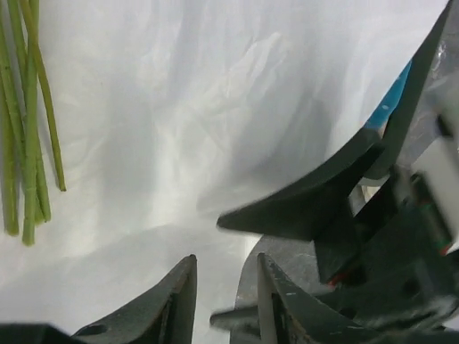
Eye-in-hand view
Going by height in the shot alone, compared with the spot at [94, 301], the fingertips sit higher.
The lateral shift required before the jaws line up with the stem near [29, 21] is 9.9 centimeters to the left.
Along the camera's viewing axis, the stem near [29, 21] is 17.5 centimeters out.
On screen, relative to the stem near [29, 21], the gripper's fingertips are lower.
